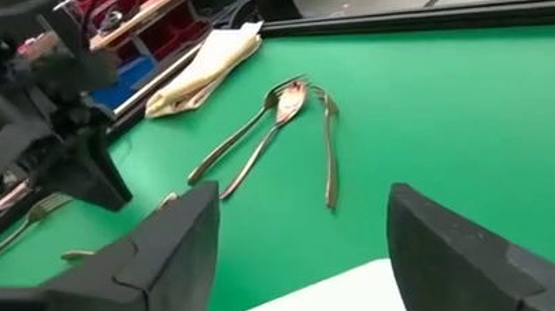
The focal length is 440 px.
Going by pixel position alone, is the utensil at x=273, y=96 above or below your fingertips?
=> The utensil at x=273, y=96 appears above the fingertips in the shot.
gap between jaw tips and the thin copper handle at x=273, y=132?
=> 13.9 inches, roughly.
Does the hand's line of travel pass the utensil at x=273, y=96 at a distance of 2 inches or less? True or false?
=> False
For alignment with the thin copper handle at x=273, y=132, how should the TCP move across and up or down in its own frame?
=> You'd move 0.1 inches right and 4.7 inches down.
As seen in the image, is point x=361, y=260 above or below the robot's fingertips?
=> Point x=361, y=260 appears below the robot's fingertips in the image.
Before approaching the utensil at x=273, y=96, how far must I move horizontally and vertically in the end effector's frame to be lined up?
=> The gripper should go 0.1 inches right and 3.8 inches down.
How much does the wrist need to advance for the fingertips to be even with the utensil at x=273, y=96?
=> 15.3 inches.
